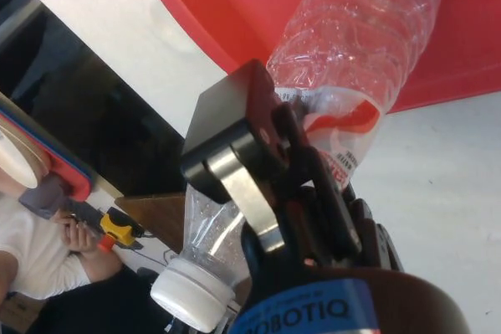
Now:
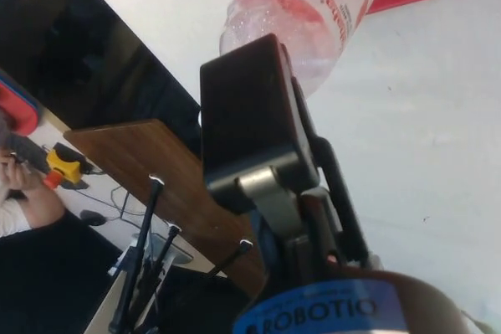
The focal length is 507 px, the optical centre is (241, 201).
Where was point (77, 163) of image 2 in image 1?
[129, 227]
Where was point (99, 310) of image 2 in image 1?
out of view
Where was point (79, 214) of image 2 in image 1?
[136, 270]
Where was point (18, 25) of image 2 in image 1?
[80, 93]
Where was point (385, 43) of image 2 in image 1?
[420, 138]
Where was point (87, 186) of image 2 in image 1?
[141, 246]
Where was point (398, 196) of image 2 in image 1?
[453, 287]
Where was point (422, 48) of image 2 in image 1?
[463, 145]
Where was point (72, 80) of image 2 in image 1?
[130, 142]
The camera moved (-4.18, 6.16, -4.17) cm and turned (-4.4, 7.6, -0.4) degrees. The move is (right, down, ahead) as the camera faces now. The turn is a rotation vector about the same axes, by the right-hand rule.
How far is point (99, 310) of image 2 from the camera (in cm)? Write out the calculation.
In image 1: out of view, so can't triangulate
Depth ≈ 133.6 cm
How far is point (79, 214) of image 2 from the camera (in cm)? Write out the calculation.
In image 1: (136, 270)
Lens distortion: small
With the camera's turn undone = (136, 270) rotated by (4.4, -7.6, 0.4) degrees = (64, 231)
Parallax in y = 231 - 214 = 17 px
Pixels from centre = 231 - 201 = 30 px
Depth = (focal length * move down - pixels from centre * move ahead) / parallax = (507 * 6.16 - 30 * (-4.17)) / 17 = (3123.12 - (-125.1)) / 17 = 3248.22 / 17 = 191.1 cm
